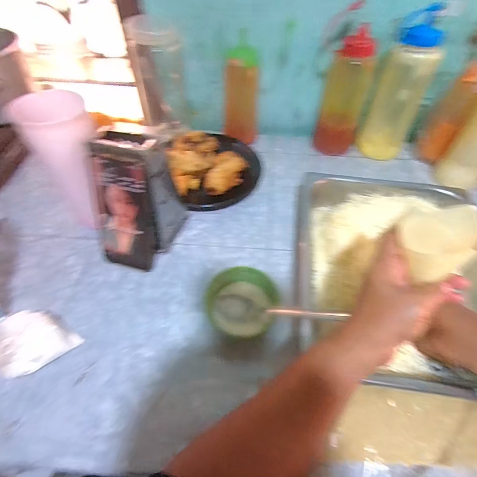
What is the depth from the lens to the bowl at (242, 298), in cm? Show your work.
Edge pixels: (204, 300), (280, 300)
Actual span across the view ~ 9.9 cm
Apparent span = 280 - 204 = 76 px
Focal length ~ 290 px
Depth = focal length * actual span / apparent span = 290 * 9.9 / 76 = 37.8 cm
